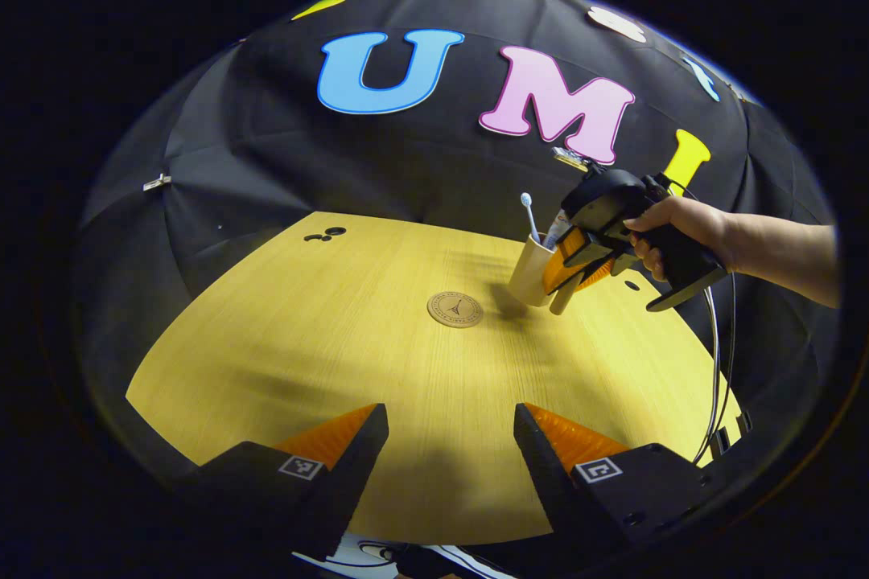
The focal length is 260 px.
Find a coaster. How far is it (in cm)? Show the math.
Location: (455, 308)
Opposite edges: (427, 309), (482, 309)
Apparent size = 482 - 427 = 55 px
Actual size ≈ 9.0 cm
Depth = focal length · actual size / apparent size = 260 · 9.0 / 55 = 42.5 cm
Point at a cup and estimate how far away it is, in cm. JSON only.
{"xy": [532, 271], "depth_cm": 34.2}
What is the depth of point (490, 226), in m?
0.667
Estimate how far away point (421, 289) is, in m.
0.443
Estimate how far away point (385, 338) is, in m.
0.332
